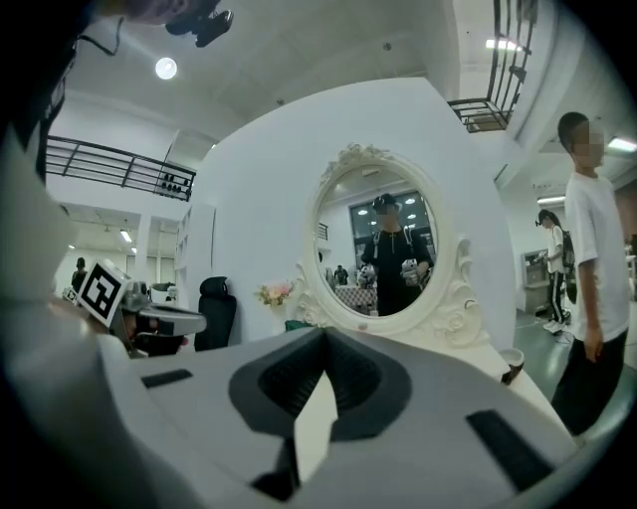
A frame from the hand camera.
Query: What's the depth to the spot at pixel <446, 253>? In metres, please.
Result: about 0.362 metres
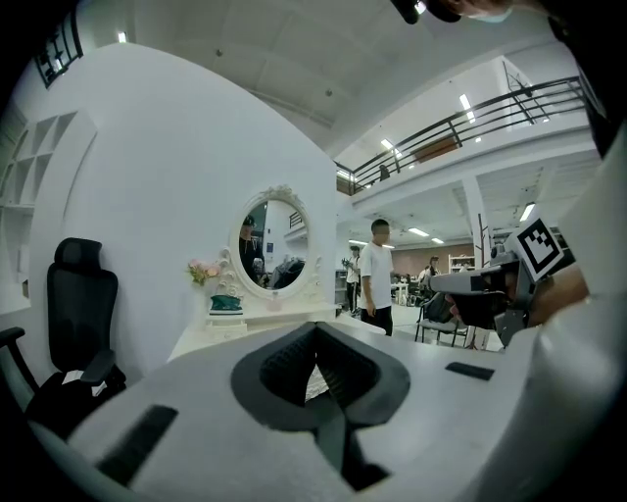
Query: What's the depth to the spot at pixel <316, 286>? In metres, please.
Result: about 0.992 metres
